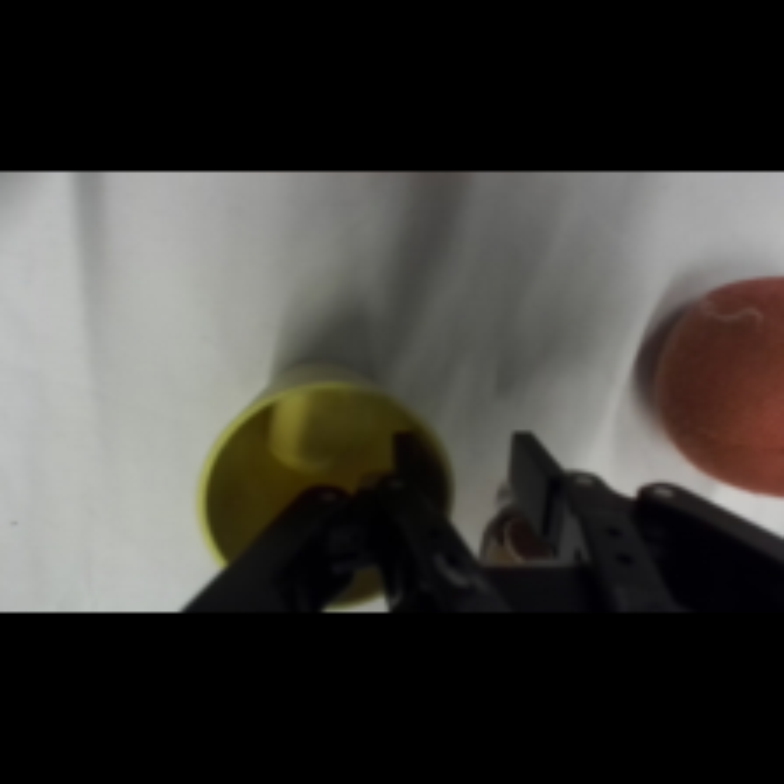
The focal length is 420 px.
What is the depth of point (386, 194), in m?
0.182
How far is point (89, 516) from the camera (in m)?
0.214
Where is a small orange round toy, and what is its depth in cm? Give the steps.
Pixel: (719, 376)
Edges: (719, 292), (719, 477)
Size in the image = 477 - 292 = 185 px
Real size ≈ 7.7 cm
Distance from the camera = focal length * real size / size in the image = 420 * 7.7 / 185 = 17.5 cm
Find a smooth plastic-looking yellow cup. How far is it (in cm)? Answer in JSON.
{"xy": [330, 425], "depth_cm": 19.4}
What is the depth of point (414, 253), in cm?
19.0
